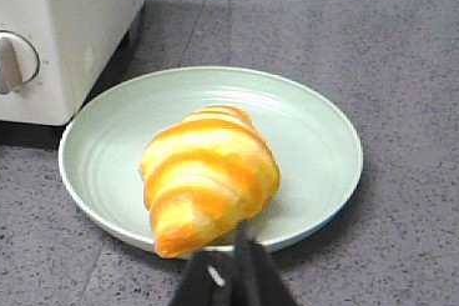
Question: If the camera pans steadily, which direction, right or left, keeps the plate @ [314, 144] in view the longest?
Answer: right

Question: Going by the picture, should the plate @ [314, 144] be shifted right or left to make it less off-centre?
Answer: left

